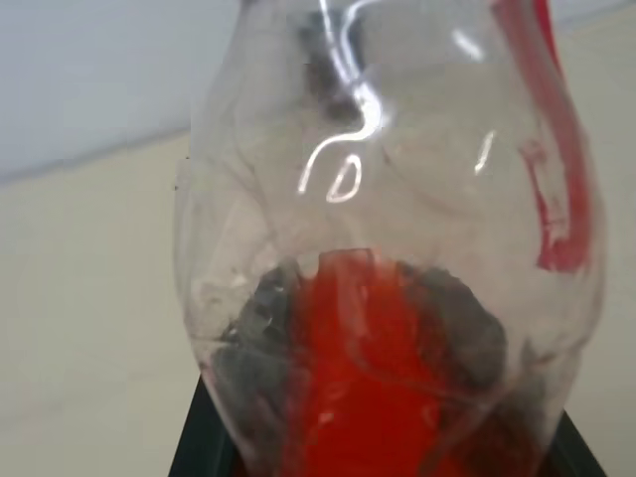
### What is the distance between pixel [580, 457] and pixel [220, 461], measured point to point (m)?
About 0.059 m.

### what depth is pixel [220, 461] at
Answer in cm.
5.8 cm, roughly.

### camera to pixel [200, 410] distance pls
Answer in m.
0.066 m from the camera.

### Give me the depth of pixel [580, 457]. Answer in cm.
It's 6.5 cm away.

